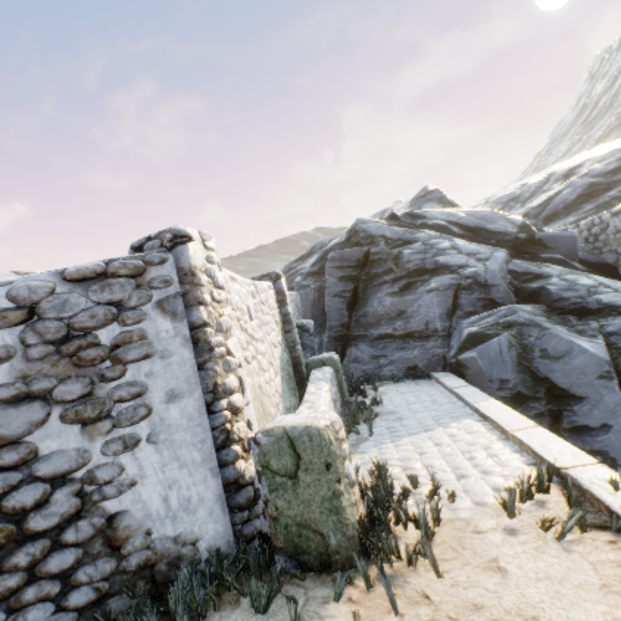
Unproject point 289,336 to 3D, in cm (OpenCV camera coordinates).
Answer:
(-53, 55, 1034)

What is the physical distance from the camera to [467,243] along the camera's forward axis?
13186 mm

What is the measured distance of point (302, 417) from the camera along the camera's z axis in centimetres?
443

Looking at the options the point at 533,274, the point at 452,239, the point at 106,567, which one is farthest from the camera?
the point at 452,239

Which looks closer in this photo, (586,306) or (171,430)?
(171,430)

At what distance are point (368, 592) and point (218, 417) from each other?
5.90 ft

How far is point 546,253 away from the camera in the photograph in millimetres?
13326

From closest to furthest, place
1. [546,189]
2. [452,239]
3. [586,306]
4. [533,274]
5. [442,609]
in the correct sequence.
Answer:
[442,609] → [586,306] → [533,274] → [452,239] → [546,189]

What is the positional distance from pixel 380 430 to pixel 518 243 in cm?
795

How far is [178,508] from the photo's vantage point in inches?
161

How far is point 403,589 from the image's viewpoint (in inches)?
144

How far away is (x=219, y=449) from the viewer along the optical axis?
431 cm

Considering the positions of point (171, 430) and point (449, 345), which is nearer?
point (171, 430)

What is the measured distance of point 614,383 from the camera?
32.2 feet

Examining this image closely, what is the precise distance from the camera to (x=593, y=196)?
65.9 ft

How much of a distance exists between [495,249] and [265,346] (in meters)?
7.79

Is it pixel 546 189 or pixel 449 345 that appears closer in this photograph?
pixel 449 345

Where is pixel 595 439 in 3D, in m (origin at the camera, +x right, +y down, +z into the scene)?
(5.26, 2.40, 9.78)

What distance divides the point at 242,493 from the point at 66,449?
1.60 m

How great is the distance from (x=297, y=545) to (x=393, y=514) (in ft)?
3.33

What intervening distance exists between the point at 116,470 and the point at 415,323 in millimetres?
9647

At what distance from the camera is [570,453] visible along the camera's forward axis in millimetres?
5245

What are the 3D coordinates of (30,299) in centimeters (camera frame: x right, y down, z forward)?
(-236, -9, 367)
